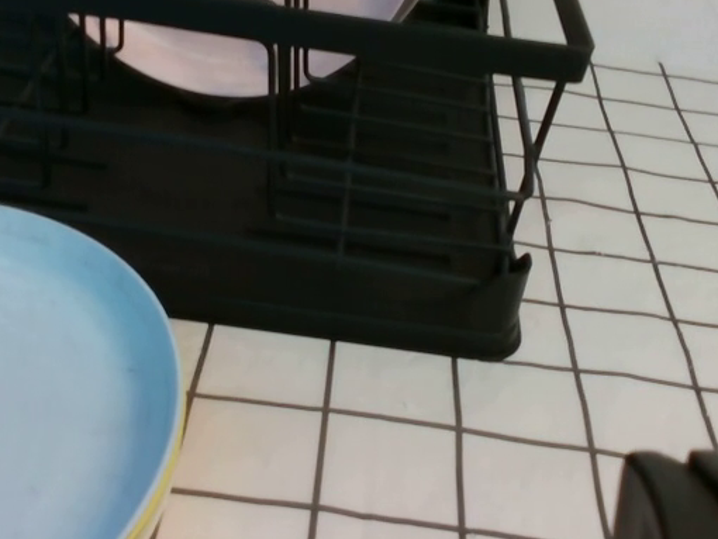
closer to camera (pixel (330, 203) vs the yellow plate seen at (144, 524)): yellow plate seen at (144, 524)
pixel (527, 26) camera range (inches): 24
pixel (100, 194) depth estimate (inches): 15
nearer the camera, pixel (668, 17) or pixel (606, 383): pixel (606, 383)
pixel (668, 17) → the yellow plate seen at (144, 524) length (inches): 20
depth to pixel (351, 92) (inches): 19
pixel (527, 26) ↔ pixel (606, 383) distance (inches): 13
